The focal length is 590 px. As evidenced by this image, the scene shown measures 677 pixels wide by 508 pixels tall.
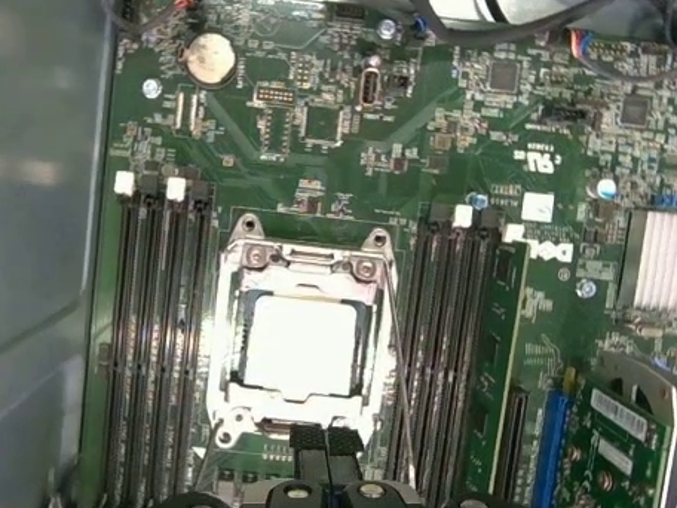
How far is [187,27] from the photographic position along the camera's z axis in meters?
0.238

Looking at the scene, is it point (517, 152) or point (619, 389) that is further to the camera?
point (517, 152)

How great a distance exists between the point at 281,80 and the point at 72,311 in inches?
5.06

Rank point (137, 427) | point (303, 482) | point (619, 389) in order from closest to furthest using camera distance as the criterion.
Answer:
point (303, 482) → point (619, 389) → point (137, 427)

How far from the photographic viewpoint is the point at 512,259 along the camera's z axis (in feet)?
0.787

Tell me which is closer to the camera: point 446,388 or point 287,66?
point 287,66

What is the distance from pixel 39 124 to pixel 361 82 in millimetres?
122

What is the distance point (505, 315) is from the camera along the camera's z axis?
0.791 ft

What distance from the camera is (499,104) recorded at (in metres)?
0.255

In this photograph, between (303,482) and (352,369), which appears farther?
(352,369)

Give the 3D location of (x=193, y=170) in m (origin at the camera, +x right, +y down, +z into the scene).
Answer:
(-0.062, -0.036, 0.245)

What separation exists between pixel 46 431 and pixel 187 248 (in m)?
0.091

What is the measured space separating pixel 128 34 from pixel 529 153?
0.179 m

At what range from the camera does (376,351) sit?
26.1 centimetres

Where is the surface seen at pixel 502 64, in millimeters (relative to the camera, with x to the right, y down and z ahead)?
(70, -81, 252)

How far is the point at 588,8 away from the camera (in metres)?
0.240

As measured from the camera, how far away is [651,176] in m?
0.265

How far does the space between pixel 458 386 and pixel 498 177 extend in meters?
0.093

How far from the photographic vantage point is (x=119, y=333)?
24.9 cm

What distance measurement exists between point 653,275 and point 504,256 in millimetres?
67

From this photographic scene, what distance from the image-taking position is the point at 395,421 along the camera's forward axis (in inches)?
10.47

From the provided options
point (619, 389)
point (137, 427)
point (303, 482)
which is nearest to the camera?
point (303, 482)

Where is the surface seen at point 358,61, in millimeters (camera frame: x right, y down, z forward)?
(8, -82, 247)
